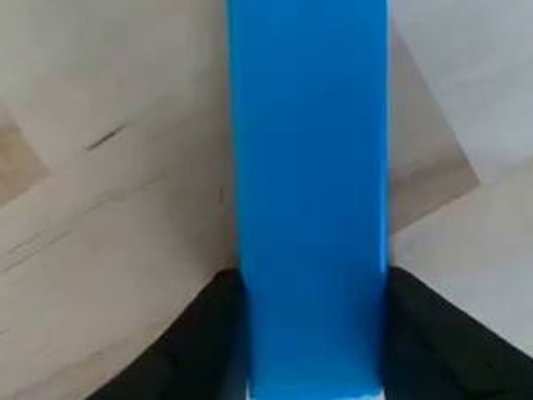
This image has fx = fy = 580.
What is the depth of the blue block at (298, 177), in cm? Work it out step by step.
Actual size ~ 2.4 cm
Edge pixels: (236, 179), (388, 175)
Size in the image = sqrt((388 - 236)**2 + (179 - 175)**2) = 152 px
Depth = focal length * actual size / size in the image = 580 * 2.4 / 152 = 9.2 cm
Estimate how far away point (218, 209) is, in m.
0.103
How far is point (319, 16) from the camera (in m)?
0.085
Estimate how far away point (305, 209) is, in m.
0.090
